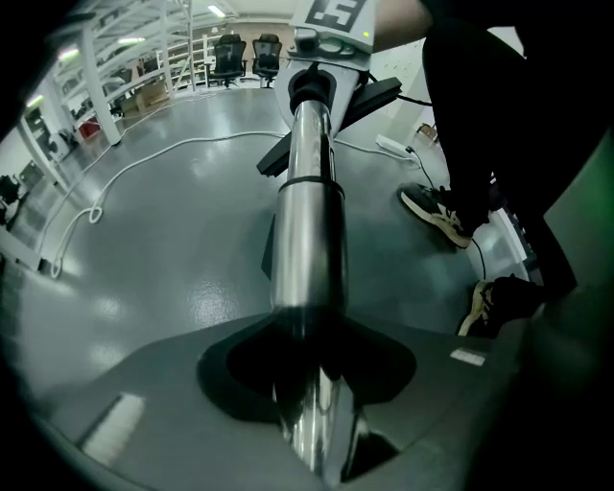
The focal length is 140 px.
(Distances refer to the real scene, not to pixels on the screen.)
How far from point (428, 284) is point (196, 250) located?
479 millimetres

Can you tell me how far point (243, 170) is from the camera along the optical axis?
32.3cm

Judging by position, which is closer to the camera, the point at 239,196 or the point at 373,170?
the point at 239,196

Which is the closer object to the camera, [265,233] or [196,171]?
[265,233]

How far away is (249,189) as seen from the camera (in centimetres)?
29.5

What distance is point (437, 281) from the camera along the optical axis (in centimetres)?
27.9

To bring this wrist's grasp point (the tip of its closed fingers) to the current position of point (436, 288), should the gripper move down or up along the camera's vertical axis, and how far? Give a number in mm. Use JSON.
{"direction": "down", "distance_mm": 59}

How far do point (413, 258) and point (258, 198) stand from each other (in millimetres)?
378

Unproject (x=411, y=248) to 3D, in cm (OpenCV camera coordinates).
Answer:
(25.7, 1.8, 30.8)

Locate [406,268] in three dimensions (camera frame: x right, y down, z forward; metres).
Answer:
(0.219, 0.060, 0.275)

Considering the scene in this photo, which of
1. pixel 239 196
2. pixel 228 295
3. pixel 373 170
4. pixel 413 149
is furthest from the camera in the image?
pixel 413 149

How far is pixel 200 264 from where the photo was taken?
20.0 cm

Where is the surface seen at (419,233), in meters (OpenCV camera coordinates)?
(0.319, -0.023, 0.344)

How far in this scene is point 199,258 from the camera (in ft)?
0.670

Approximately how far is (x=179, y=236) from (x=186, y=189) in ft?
0.421

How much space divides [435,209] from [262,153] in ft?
1.743

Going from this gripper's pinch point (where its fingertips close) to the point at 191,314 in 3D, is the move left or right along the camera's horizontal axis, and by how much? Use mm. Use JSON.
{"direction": "left", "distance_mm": 172}

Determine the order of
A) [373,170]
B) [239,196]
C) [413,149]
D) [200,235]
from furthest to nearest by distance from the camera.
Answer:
1. [413,149]
2. [373,170]
3. [239,196]
4. [200,235]

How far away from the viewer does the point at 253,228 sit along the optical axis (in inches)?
9.86

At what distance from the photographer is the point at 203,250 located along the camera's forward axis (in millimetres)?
212

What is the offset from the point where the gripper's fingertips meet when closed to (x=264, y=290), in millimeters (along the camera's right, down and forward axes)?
(-69, 19, 94)

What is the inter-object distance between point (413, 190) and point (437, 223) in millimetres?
136

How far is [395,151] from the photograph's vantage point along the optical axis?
0.589 metres

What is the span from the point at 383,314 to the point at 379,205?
0.269 m

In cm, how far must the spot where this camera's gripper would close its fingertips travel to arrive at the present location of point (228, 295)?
14.6

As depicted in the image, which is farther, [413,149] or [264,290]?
[413,149]

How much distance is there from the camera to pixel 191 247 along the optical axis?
0.209m
